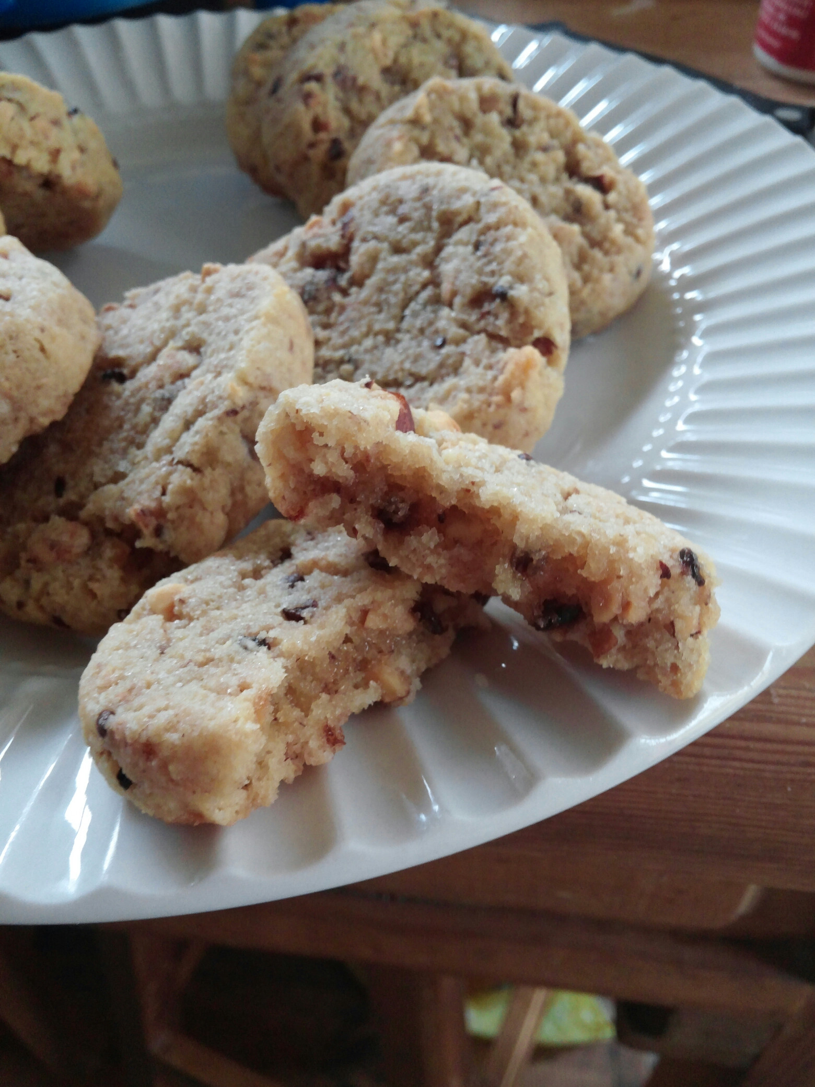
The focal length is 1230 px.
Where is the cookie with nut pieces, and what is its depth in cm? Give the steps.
Location: (496, 528)
Endpoints: (264, 417), (708, 633)
Size in the image = sqrt((708 - 264)^2 + (633 - 417)^2) = 494 px
True size ≈ 5.2 cm
Depth = focal length * true size / size in the image = 1230 * 5.2 / 494 = 12.9 cm
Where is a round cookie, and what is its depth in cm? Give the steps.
Location: (255, 668)
Endpoints: (96, 755), (435, 586)
Size in the image = sqrt((435 - 96)^2 + (755 - 586)^2) = 379 px
True size ≈ 4.1 cm
Depth = focal length * true size / size in the image = 1230 * 4.1 / 379 = 13.3 cm
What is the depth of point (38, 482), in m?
0.163
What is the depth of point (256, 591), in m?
0.140
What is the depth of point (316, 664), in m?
0.132
